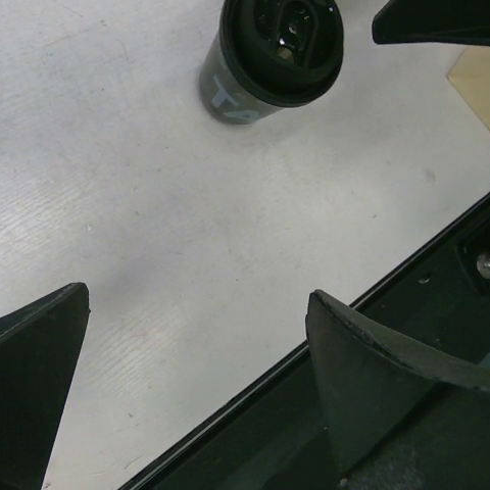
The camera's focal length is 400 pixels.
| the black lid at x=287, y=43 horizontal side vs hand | Right. |
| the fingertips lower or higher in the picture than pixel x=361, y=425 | Higher. |
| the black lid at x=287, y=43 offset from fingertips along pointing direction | 17 centimeters. |
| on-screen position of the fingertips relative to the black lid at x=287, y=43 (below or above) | Below. |
